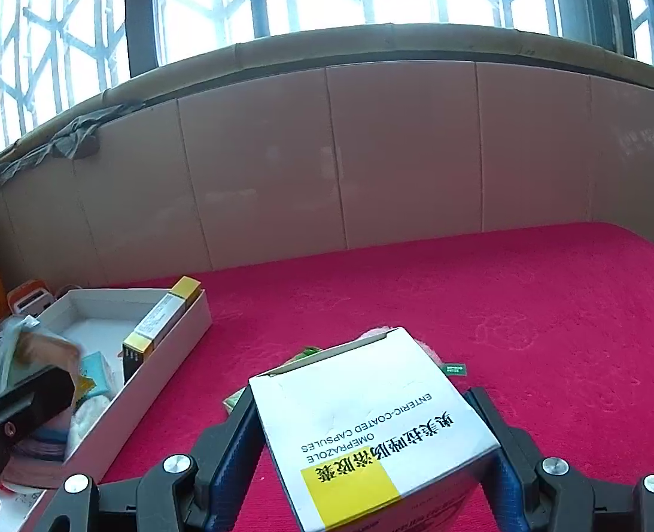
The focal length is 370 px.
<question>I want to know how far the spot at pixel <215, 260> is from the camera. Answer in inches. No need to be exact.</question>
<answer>20 inches</answer>
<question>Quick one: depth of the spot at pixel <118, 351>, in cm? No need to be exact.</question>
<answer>34 centimeters</answer>
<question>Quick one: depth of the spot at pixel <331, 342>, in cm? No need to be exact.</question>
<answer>31 centimeters</answer>
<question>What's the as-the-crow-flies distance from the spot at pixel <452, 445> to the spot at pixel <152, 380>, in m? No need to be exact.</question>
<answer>0.27 meters</answer>
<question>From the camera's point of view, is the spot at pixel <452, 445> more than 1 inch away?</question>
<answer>Yes</answer>
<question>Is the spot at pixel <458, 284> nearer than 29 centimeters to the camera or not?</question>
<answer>No</answer>
